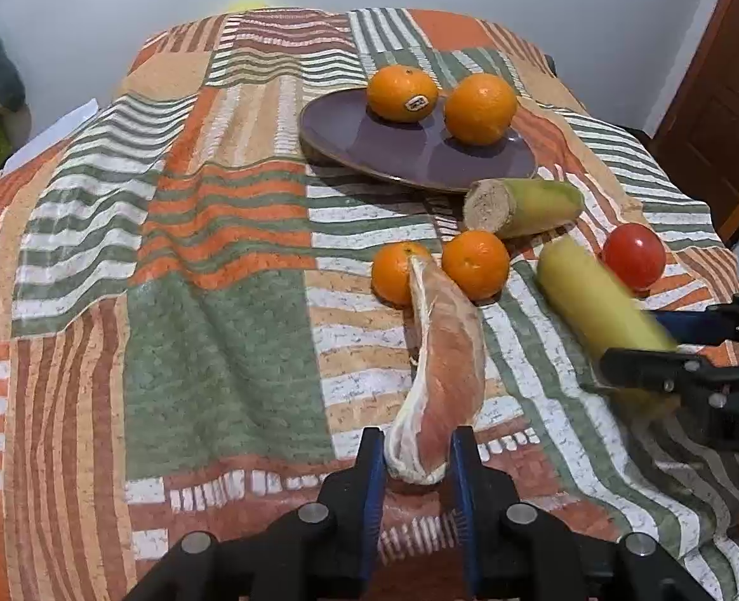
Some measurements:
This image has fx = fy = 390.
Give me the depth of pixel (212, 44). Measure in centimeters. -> ~41.7 cm
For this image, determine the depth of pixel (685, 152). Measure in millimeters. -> ~1454 mm
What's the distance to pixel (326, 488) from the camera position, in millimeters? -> ~87 mm
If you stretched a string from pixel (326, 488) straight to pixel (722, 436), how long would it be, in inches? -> ~4.9 in
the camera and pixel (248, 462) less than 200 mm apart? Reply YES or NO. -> YES
